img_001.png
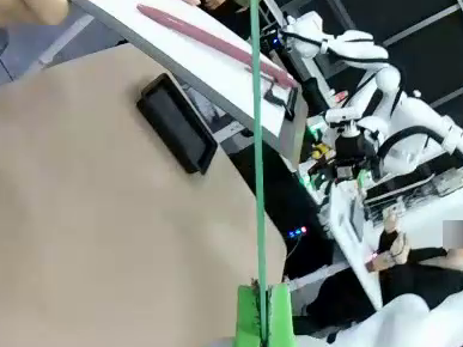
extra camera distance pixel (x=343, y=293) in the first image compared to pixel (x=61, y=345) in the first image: 202.8 centimeters
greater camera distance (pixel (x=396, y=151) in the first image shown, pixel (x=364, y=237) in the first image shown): pixel (x=364, y=237) in the first image shown
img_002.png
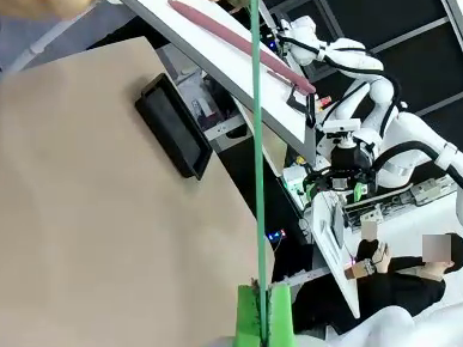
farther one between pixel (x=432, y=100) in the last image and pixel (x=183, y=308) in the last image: pixel (x=432, y=100) in the last image
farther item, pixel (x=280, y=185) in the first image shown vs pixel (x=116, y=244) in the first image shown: pixel (x=280, y=185) in the first image shown
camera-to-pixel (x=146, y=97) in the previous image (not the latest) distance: 75.5 centimeters
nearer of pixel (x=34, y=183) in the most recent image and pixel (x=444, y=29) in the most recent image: pixel (x=34, y=183) in the most recent image
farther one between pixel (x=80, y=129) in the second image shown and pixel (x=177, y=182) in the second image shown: pixel (x=177, y=182) in the second image shown
